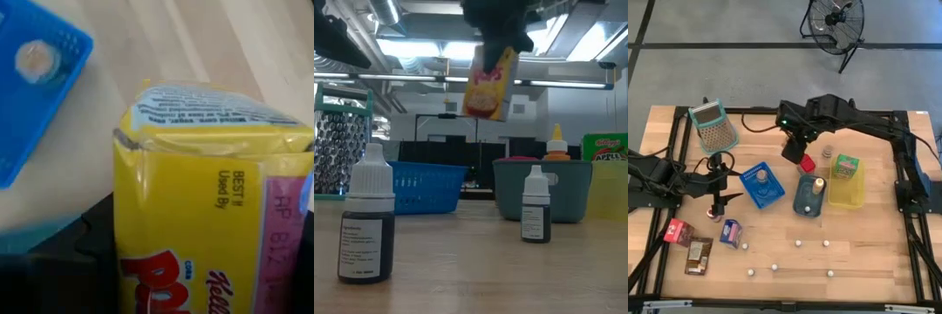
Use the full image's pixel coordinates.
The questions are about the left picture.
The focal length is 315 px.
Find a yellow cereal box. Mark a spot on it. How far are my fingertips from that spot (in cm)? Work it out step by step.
Where the fingertips would meet: at (195, 193), depth: about 10.9 cm
Yellow cereal box: at (209, 207), depth: about 6.2 cm
Ahead = object depth - fingertip depth = 6.2 - 10.9 = -4.7 cm
Right of the fingertips: about -0.2 cm
Down from the fingertips: about -0.5 cm
Distance = sqrt(ahead^2 + right^2 + down^2) = sqrt((-4.7)^2 + (-0.2)^2 + (-0.5)^2) = 4.7 cm
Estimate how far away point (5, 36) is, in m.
0.32
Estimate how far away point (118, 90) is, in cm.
33.3
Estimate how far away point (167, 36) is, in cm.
33.8
